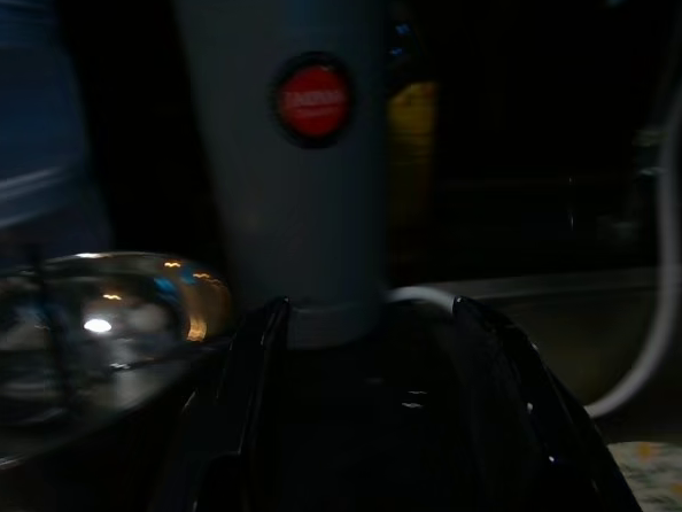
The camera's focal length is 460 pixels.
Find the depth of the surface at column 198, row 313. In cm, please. 24.1 centimeters
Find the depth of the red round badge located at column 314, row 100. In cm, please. 24.3 centimeters
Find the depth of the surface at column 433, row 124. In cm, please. 41.5 centimeters
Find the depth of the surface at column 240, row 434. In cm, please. 6.6 centimeters
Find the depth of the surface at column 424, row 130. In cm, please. 41.5 centimeters
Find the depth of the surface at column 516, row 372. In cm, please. 7.7 centimeters
